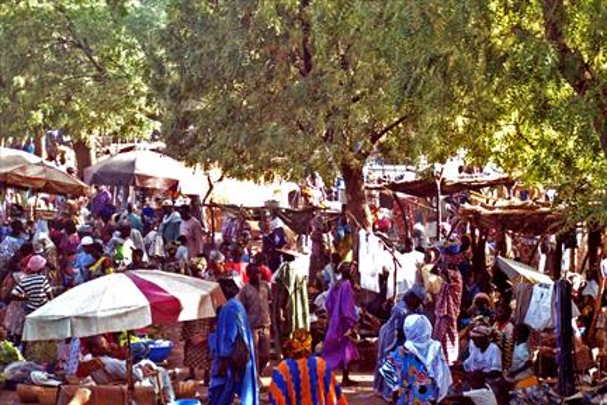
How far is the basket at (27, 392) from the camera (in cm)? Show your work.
Edges: (16, 393), (38, 393)
Physical size ≈ 24.8 cm
Apparent size = 38 - 16 = 22 px
Focal length ≈ 1190 px
Distance = focal length * physical size / apparent size = 1190 * 24.8 / 22 = 1341.5 cm
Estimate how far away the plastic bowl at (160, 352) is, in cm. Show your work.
Edges: (147, 347), (172, 347)
Physical size ≈ 31.8 cm
Apparent size = 172 - 147 = 25 px
Distance = focal length * physical size / apparent size = 1190 * 31.8 / 25 = 1513.7 cm
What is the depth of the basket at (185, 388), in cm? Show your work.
Edges: (174, 388), (198, 388)
Physical size ≈ 26.6 cm
Apparent size = 198 - 174 = 24 px
Distance = focal length * physical size / apparent size = 1190 * 26.6 / 24 = 1318.9 cm
